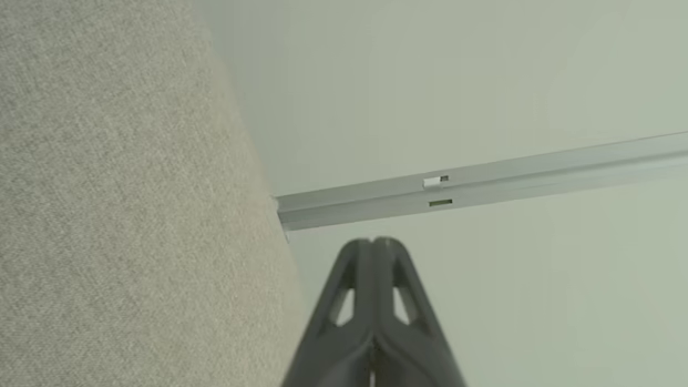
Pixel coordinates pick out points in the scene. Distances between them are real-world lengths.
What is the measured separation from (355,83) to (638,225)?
1.488ft

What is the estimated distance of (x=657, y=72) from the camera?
25.14 inches

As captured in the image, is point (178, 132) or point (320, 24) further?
point (320, 24)

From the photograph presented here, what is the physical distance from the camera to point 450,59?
675 millimetres

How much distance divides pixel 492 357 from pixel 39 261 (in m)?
0.875

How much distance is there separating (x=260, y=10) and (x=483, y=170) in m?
0.360

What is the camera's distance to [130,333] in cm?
22.7

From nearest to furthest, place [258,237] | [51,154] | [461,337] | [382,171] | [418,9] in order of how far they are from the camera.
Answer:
[51,154] → [258,237] → [418,9] → [382,171] → [461,337]

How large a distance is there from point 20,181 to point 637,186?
0.750 metres

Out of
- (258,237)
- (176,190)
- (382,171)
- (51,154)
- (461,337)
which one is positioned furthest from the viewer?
(461,337)

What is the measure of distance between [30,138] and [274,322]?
228mm

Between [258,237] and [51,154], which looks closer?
[51,154]

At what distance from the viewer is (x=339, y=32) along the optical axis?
2.228 feet

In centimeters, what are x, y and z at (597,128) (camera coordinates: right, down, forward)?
(32.8, -8.4, 68.8)

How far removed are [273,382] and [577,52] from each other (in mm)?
526

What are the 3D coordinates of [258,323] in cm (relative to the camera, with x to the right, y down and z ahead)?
(-5.6, 8.6, 35.4)

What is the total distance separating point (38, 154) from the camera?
19.7cm

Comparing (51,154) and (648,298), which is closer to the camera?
(51,154)

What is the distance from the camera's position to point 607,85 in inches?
25.94

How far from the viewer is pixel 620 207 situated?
74.9 cm

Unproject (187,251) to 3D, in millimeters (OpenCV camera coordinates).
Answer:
(-82, 30, 284)

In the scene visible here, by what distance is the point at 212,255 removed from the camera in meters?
0.309

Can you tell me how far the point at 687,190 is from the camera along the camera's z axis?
720 mm
